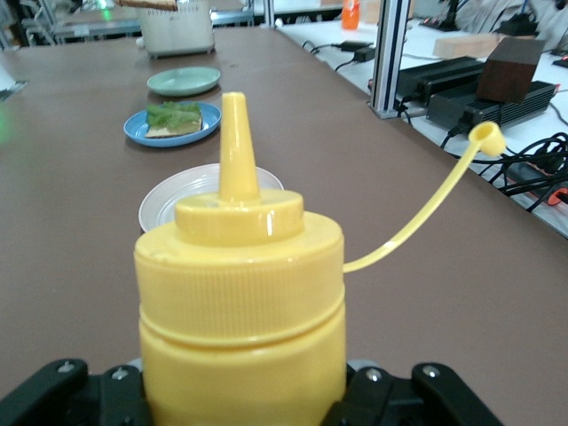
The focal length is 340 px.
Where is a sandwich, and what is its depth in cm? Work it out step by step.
Location: (172, 119)
Endpoints: (146, 120), (201, 120)
Apparent span = 201 − 146 = 55 px
True span ≈ 11.6 cm
Depth = focal length × true span / apparent span = 340 × 11.6 / 55 = 71.7 cm
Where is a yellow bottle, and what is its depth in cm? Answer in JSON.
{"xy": [241, 277], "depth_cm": 8.4}
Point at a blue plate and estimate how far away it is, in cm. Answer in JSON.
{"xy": [135, 128], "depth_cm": 70.3}
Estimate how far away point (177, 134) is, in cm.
67.1
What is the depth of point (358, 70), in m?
1.007
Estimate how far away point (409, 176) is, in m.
0.543
